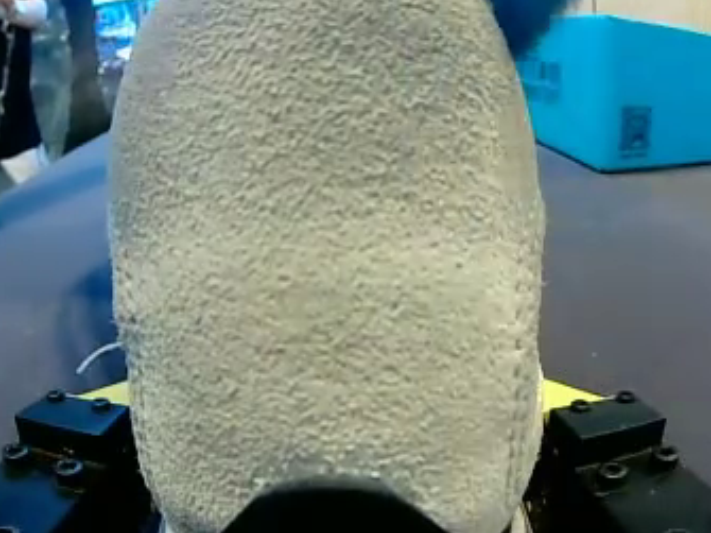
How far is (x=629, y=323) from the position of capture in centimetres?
17.1

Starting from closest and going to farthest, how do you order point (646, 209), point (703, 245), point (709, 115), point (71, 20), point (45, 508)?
point (45, 508) → point (703, 245) → point (646, 209) → point (709, 115) → point (71, 20)

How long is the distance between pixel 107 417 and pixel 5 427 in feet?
0.342

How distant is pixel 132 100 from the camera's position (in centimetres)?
6.0

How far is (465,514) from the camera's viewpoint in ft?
0.182

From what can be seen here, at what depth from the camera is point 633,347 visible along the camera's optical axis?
0.157 meters

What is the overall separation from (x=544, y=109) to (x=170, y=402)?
0.472m

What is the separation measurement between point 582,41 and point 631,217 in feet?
0.600

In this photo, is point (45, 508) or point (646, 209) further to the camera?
point (646, 209)

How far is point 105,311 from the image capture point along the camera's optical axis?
0.202 metres

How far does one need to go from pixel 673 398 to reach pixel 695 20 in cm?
281.7

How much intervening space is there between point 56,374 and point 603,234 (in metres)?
0.302

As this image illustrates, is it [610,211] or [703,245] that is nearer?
[703,245]

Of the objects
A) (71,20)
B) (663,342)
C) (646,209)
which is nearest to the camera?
(663,342)

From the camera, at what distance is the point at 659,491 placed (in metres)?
0.054

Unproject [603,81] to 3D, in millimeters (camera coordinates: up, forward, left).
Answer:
(153, 322, -219)

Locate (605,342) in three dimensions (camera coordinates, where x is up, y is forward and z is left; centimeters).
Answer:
(-3.4, 16.2, -10.3)

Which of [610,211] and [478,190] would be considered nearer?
[478,190]

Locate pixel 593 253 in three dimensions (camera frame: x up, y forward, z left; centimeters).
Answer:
(0.4, 22.9, -13.5)

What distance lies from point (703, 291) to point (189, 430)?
23.6cm

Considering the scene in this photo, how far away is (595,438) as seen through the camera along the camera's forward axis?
0.224 feet

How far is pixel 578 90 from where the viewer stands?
36.0 centimetres

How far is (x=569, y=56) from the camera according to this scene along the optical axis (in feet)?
1.179
